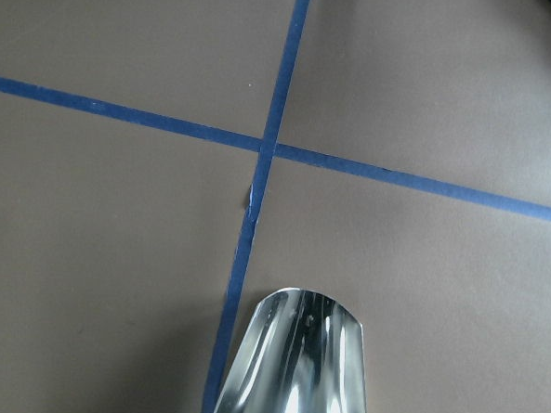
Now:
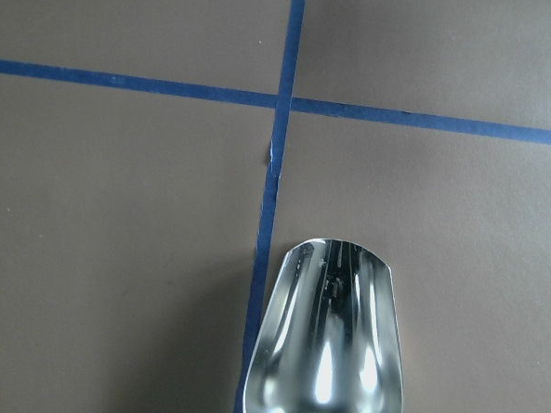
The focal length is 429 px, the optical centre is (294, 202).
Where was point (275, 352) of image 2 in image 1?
[239, 404]
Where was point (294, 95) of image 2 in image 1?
[278, 141]
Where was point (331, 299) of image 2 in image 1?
[301, 350]
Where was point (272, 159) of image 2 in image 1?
[251, 203]
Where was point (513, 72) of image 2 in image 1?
[489, 141]
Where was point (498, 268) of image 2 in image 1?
[464, 330]
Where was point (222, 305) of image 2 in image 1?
[184, 351]
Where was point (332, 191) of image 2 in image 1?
[308, 241]
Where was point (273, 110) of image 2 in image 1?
[256, 154]
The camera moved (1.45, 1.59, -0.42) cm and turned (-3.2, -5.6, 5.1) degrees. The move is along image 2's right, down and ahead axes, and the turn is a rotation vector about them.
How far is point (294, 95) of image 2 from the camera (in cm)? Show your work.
Match in image 1: (278, 141)
Lens distortion: small
With the camera's turn undone = (278, 141) rotated by (3.2, 5.6, -5.1) degrees = (313, 116)
Parallax in y = 116 − 95 = 21 px
Pixels from centre = 116 − 202 = -86 px
Depth = (focal length × move down − pixels from centre × move ahead) ÷ parallax = (429 × 1.59 − (-86) × (-0.42)) ÷ 21 = (682.11 − 36.12) ÷ 21 = 645.99 ÷ 21 = 30.8 cm
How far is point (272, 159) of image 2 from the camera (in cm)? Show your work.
Match in image 1: (251, 203)
Lens distortion: small
With the camera's turn undone = (251, 203) rotated by (3.2, 5.6, -5.1) degrees = (292, 181)
Parallax in y = 181 − 159 = 22 px
Pixels from centre = 181 − 202 = -21 px
Depth = (focal length × move down − pixels from centre × move ahead) ÷ parallax = (429 × 1.59 − (-21) × (-0.42)) ÷ 22 = (682.11 − 8.82) ÷ 22 = 673.29 ÷ 22 = 30.6 cm
